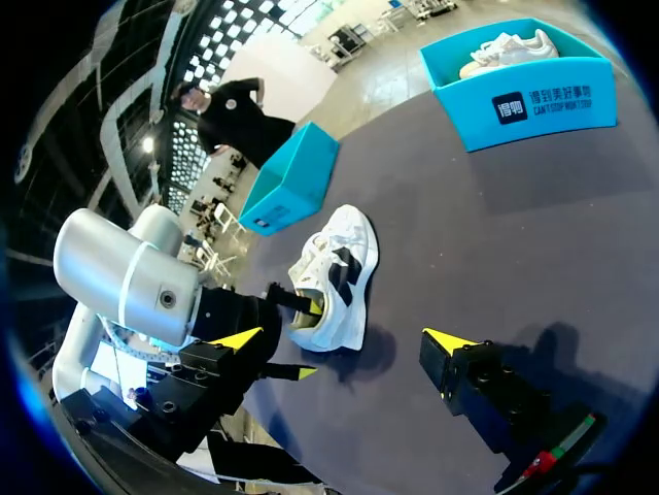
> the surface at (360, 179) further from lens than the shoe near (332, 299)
Yes
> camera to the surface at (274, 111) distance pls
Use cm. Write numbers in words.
Four hundred eighty-nine centimetres
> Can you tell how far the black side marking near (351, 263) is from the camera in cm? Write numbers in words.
Thirty-six centimetres
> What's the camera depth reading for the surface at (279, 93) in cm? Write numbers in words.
Four hundred forty-three centimetres
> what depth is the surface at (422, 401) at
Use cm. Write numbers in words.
Twenty-three centimetres
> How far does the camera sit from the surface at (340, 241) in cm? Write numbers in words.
Thirty-seven centimetres
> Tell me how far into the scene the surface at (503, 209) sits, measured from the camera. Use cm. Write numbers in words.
Twenty-five centimetres
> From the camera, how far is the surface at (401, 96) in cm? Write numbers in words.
Two hundred eighteen centimetres
